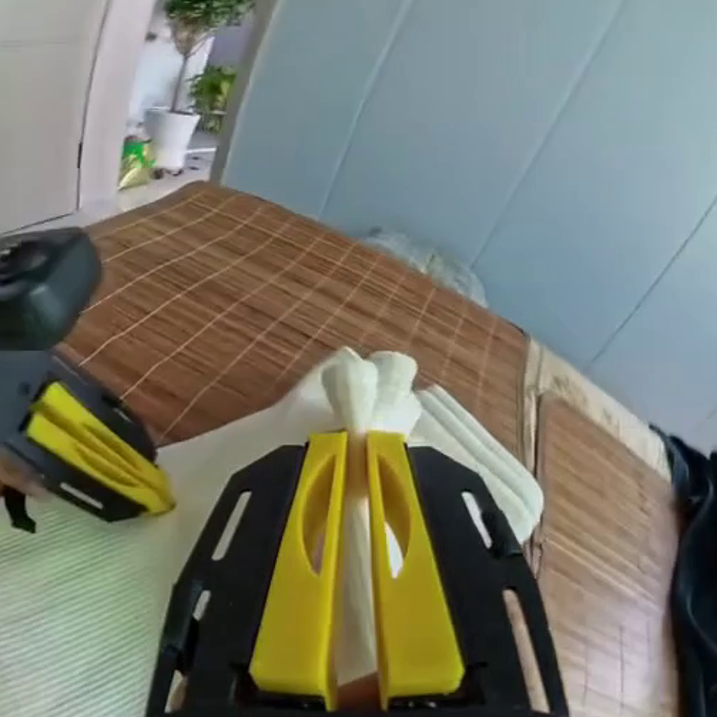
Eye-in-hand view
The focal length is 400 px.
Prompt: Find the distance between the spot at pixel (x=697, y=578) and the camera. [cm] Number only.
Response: 40.7

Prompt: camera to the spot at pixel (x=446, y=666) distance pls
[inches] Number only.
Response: 2.0

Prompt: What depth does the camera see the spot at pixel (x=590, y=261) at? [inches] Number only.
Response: 44.4

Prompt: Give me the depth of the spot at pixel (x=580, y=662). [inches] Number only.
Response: 11.3

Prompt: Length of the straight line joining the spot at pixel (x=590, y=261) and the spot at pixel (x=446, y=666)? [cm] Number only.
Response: 134.0

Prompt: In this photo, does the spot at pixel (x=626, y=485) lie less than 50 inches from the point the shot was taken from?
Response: Yes

